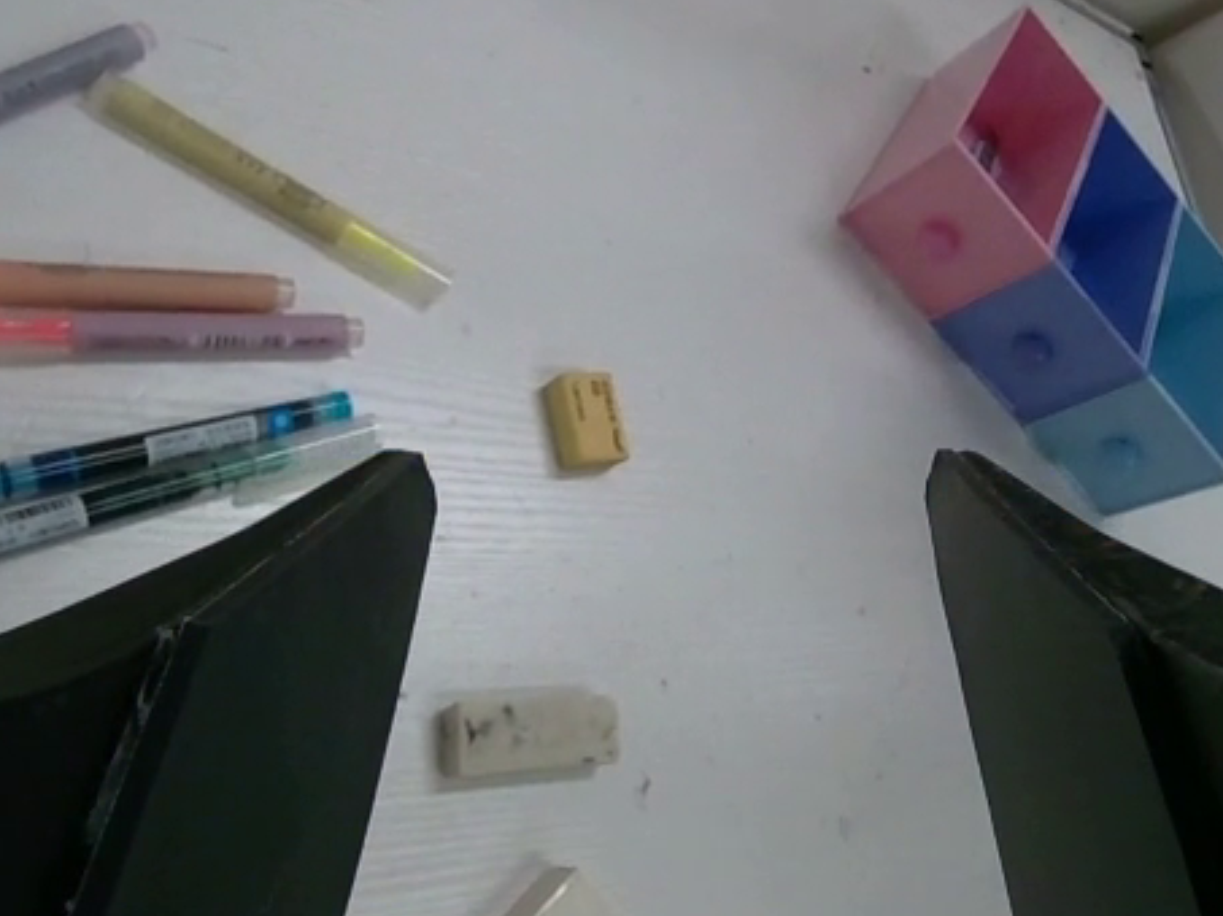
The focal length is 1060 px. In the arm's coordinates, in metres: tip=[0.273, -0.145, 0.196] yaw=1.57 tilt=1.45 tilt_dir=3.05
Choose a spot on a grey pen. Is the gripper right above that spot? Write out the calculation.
Grey pen: pixel (41, 82)
Going straight down, the gripper lands at: (264, 704)
Gap right in the image ~ -0.099 m
Gap up in the image ~ 0.156 m
Image right, in the arm's axes = (cos(yaw), sin(yaw)) = (cos(1.57), sin(1.57)) = (0.001, 1.000)
Image up, in the arm's axes = (-sin(yaw), cos(yaw)) = (-1.000, 0.001)
Move = gap right * image right + gap up * image up = -0.099 * (0.001, 1.000) + 0.156 * (-1.000, 0.001) = (-0.156, -0.099) m
New position = tip + move = (0.273, -0.145) + (-0.156, -0.099) = (0.117, -0.244) m
Length of the move = sqrt((-0.156)**2 + (-0.099)**2) = 0.185 m
Lined up (within 0.02 m)? 0.185 >= 0.02, so no
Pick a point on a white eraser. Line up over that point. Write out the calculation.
White eraser: pixel (538, 730)
Going straight down, the gripper lands at: (264, 704)
Gap right in the image ~ 0.078 m
Gap up in the image ~ 0.001 m
Image right, in the arm's axes = (cos(yaw), sin(yaw)) = (cos(1.57), sin(1.57)) = (0.001, 1.000)
Image up, in the arm's axes = (-sin(yaw), cos(yaw)) = (-1.000, 0.001)
Move = gap right * image right + gap up * image up = 0.078 * (0.001, 1.000) + 0.001 * (-1.000, 0.001) = (-0.001, 0.078) m
New position = tip + move = (0.273, -0.145) + (-0.001, 0.078) = (0.272, -0.067) m
Length of the move = sqrt((-0.001)**2 + 0.078**2) = 0.078 m
Lined up already (within 0.02 m)? 0.078 >= 0.02, so no
